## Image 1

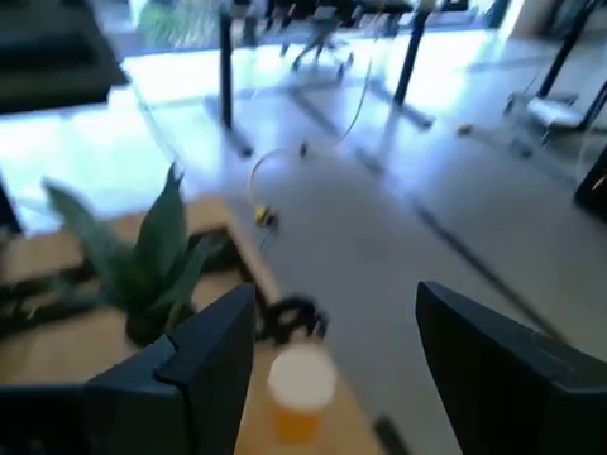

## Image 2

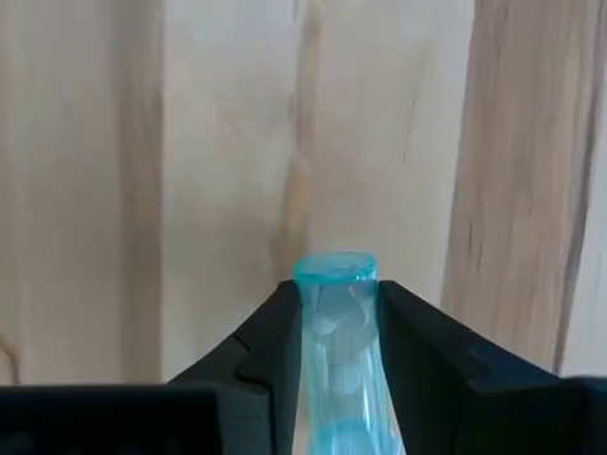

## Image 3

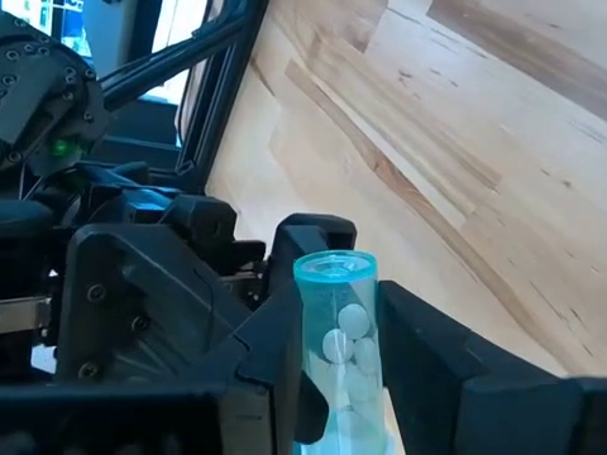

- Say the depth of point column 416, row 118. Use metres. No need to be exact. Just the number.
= 0.3
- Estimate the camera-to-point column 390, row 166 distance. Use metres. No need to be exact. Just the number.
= 0.3
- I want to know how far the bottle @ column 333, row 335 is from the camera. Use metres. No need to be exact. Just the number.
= 0.1
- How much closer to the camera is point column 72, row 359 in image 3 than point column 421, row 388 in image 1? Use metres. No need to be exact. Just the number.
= 1.3
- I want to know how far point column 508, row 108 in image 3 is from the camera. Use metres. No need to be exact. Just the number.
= 0.2
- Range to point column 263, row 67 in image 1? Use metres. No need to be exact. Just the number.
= 3.4
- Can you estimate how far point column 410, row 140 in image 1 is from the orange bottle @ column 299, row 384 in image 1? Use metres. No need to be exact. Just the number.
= 2.7
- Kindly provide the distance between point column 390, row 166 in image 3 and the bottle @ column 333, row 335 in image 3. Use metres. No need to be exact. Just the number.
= 0.2
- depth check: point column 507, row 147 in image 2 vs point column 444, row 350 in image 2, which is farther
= point column 507, row 147 in image 2
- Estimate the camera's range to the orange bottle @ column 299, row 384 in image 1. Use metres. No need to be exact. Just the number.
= 0.3
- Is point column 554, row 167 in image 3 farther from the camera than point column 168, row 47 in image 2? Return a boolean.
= true
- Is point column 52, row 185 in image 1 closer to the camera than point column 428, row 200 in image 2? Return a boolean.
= false
